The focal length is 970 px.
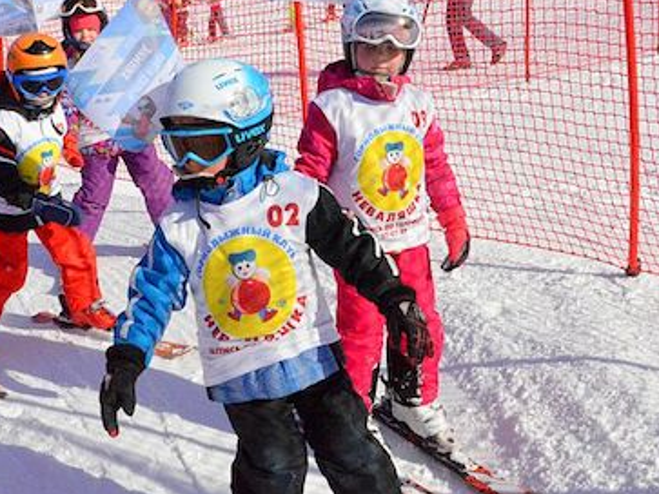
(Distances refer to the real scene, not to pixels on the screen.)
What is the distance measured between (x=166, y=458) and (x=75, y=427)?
656mm

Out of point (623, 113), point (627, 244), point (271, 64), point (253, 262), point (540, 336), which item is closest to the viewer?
point (253, 262)

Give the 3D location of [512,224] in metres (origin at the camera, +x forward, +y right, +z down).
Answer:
(7.41, 1.39, -0.17)

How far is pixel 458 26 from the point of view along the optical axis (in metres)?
12.4

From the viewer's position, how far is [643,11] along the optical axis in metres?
14.2

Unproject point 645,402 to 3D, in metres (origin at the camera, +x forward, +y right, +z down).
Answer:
(4.38, 1.43, 0.70)

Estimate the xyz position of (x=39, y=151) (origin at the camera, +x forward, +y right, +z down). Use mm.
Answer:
(5285, -1572, -514)

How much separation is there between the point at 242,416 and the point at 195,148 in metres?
0.94

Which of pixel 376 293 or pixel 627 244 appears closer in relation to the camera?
pixel 376 293

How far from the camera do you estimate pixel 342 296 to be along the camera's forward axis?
13.8 ft

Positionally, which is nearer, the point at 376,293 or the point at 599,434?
the point at 376,293

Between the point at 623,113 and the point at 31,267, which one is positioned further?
the point at 623,113

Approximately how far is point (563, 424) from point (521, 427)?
0.19 metres

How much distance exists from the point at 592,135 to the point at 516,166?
40.3 inches

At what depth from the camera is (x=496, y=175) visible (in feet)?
28.2

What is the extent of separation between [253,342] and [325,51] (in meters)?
12.4

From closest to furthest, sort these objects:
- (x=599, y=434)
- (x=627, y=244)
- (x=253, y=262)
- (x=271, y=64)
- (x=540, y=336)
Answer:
(x=253, y=262) → (x=599, y=434) → (x=540, y=336) → (x=627, y=244) → (x=271, y=64)

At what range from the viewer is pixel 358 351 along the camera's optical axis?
4.19 m

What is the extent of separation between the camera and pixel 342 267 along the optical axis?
3266 mm

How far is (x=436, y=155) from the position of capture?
14.4ft

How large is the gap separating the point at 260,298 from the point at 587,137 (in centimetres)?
670

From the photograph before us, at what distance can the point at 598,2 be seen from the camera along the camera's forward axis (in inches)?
601

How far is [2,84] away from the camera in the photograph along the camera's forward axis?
5.28 m
